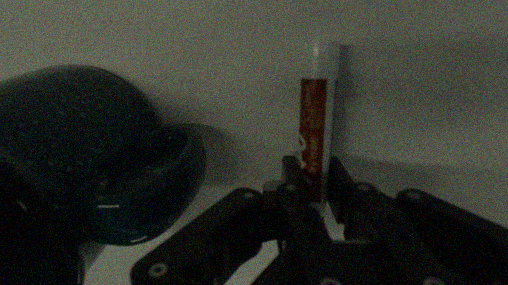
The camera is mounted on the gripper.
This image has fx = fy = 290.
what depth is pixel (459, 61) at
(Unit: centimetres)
14.7 centimeters
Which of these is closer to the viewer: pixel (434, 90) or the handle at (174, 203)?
the handle at (174, 203)
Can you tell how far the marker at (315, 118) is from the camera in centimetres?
15.0 centimeters
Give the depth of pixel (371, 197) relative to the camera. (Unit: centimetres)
12.1 centimeters
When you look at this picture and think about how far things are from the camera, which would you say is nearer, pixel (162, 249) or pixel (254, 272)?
pixel (162, 249)
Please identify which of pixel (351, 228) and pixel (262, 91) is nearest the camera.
pixel (351, 228)
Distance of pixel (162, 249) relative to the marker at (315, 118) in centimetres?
9.6 centimeters
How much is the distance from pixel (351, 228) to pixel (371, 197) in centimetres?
1.7 centimeters
